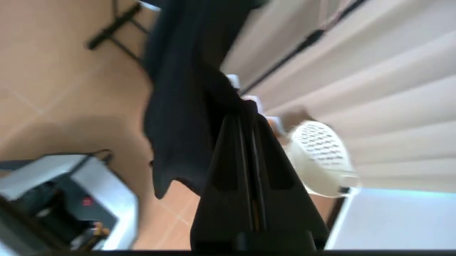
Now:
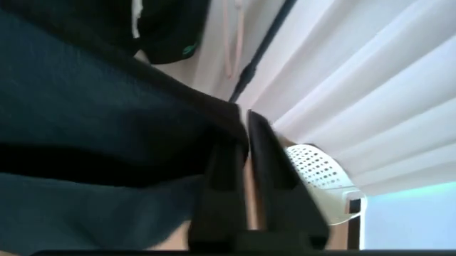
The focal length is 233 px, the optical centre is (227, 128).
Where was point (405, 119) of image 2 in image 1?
[425, 125]
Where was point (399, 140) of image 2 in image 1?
[410, 143]
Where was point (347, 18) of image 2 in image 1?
[418, 15]
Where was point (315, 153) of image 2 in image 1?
[328, 135]
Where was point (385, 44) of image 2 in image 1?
[441, 50]
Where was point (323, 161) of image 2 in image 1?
[332, 144]
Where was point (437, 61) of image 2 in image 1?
out of view
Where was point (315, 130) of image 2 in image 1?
[339, 112]
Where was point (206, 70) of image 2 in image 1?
[263, 26]
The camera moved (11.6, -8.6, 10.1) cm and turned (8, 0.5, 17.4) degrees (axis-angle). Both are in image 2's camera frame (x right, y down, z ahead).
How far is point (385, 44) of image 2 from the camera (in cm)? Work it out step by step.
In image 1: (441, 50)
Lens distortion: small
Corrected for the turn = (441, 50) rotated by (-8, -0.5, -17.4) degrees = (400, 29)
Shift in x = 400 - 385 = 15 px
Pixels from centre = 400 - 227 = 173 px
Depth = (focal length · move right - pixels from centre · move ahead) / shift = (233 · 11.6 - 173 · 10.1) / 15 = (2702.8 - 1747.3) / 15 = 955.5 / 15 = 63.7 cm
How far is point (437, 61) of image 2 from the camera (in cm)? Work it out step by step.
In image 1: out of view, so can't triangulate
Estimated depth ≈ 62.5 cm
